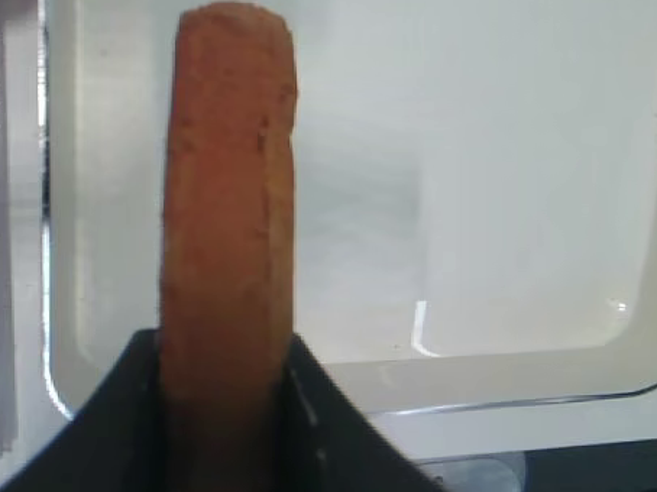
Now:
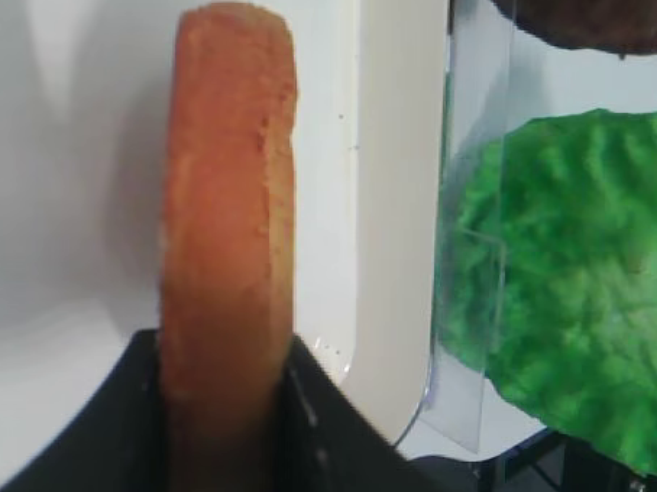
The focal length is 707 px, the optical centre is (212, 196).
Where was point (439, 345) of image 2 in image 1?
out of view
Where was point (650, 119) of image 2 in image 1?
out of view
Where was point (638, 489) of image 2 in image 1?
out of view
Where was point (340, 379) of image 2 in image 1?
[621, 330]
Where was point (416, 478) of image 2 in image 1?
on the gripper
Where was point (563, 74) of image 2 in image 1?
out of view
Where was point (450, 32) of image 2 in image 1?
out of view
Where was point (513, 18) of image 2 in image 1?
out of view
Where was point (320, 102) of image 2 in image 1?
[639, 96]
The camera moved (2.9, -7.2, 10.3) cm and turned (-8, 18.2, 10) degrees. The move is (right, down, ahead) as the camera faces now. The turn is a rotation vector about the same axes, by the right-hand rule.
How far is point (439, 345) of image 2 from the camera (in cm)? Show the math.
Same point in image 1: out of view, so can't triangulate
Depth ≈ 24.0 cm
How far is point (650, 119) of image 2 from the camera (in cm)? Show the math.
Same point in image 1: out of view, so can't triangulate
Depth ≈ 19.8 cm
